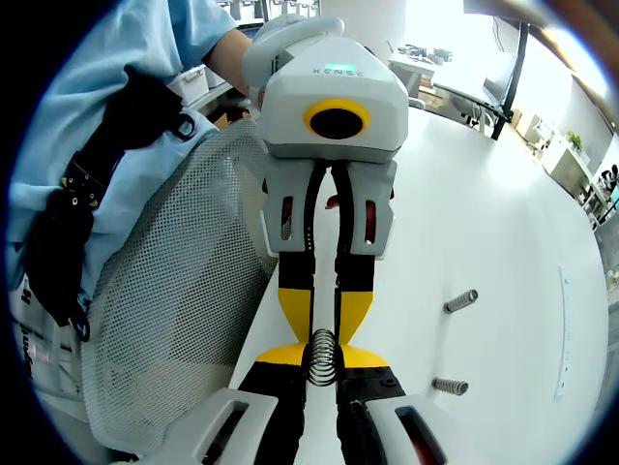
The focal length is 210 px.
Q: Say which is more distant from the camera: the spot at (356, 370) or the spot at (441, 232).
Options: the spot at (441, 232) | the spot at (356, 370)
A: the spot at (441, 232)
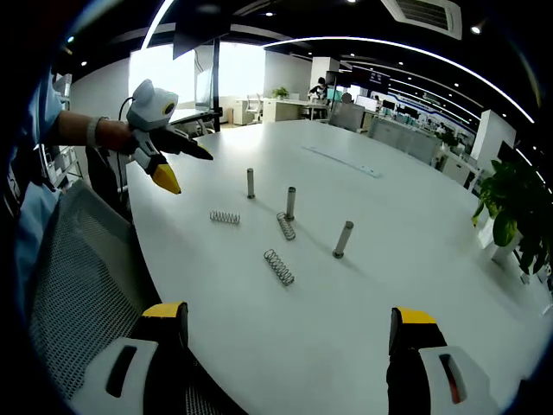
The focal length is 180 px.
Q: Say which is more distant from the camera: the spot at (356, 112) or the springs at pixel (278, 266).
Options: the springs at pixel (278, 266) | the spot at (356, 112)
A: the spot at (356, 112)
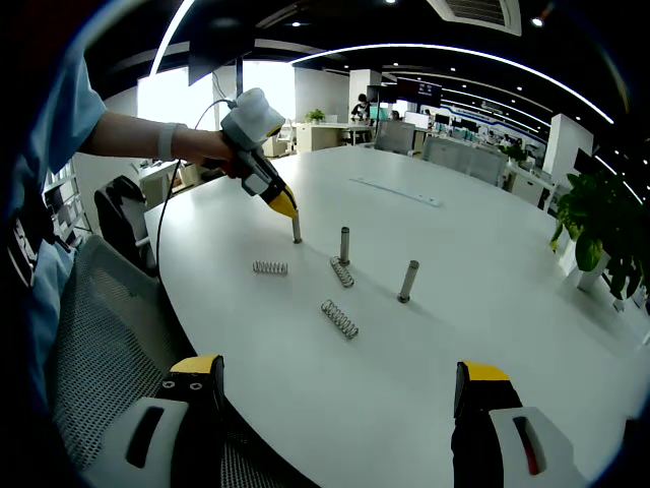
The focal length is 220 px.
Q: Say which is more distant from the camera: the spot at (429, 258) or the spot at (358, 117).
Options: the spot at (358, 117) | the spot at (429, 258)
A: the spot at (358, 117)
